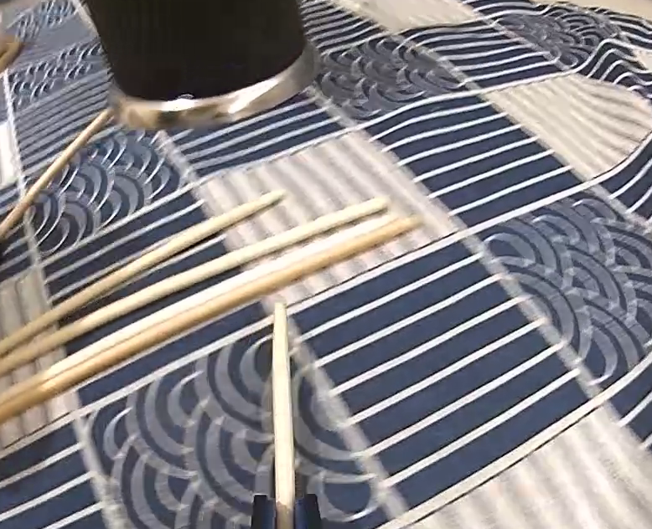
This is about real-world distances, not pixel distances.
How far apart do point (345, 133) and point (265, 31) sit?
0.062 metres

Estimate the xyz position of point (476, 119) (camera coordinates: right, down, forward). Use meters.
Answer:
(0.070, -0.071, 0.230)

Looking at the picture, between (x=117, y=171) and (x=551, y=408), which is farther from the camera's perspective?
(x=117, y=171)

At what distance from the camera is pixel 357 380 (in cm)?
15.1

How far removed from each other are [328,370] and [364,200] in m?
0.073

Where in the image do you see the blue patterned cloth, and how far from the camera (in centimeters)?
(568, 347), 15.4 centimeters

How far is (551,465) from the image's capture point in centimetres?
13.0

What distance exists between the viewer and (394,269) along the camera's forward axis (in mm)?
176

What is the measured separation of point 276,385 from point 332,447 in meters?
0.024

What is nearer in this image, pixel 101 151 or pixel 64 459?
pixel 64 459

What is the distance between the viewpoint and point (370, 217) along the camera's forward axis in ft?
0.632

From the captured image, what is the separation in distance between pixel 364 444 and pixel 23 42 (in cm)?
41.9

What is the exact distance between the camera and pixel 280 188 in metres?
0.204

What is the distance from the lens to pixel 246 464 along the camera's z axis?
0.135m

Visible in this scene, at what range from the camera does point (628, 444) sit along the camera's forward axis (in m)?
0.132

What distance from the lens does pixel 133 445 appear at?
5.50 inches

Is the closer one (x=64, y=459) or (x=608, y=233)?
(x=64, y=459)

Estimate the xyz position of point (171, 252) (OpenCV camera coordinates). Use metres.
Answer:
(-0.057, -0.006, 0.186)
